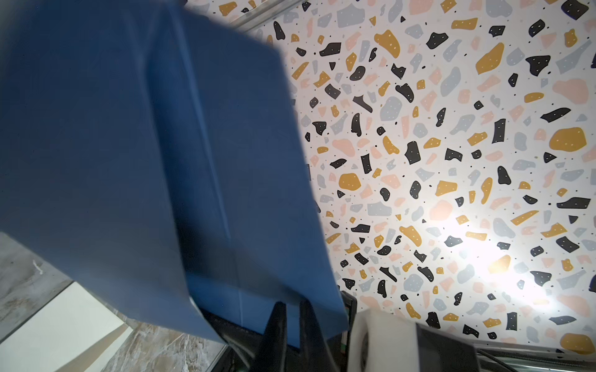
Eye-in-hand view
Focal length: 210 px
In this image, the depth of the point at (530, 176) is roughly 518 mm.
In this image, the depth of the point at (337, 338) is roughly 142 mm.
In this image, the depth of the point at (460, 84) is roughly 509 mm.
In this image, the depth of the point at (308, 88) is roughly 606 mm.
